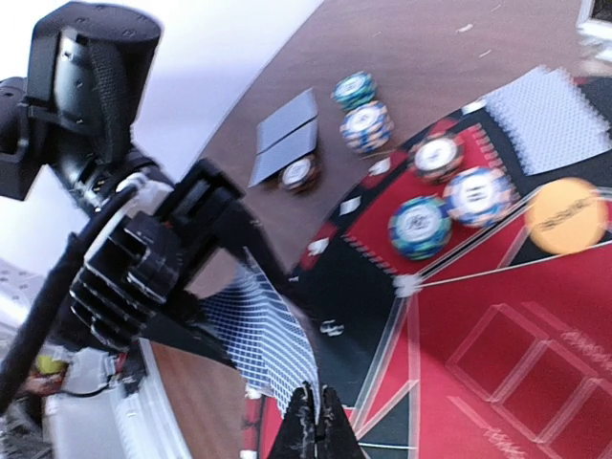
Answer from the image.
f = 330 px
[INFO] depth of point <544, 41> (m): 0.20
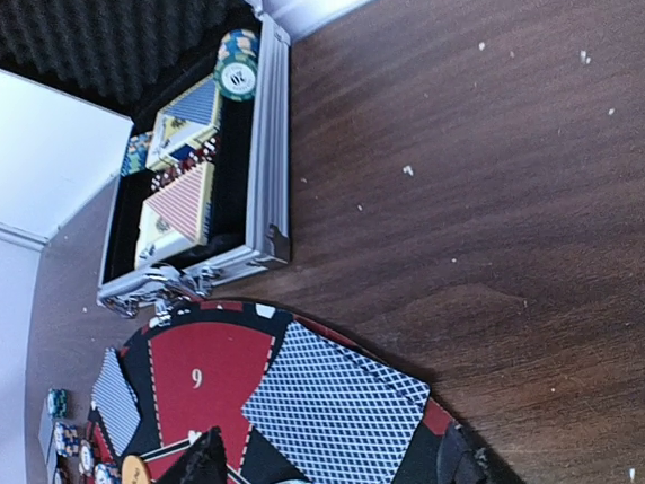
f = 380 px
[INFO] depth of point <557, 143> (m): 0.15
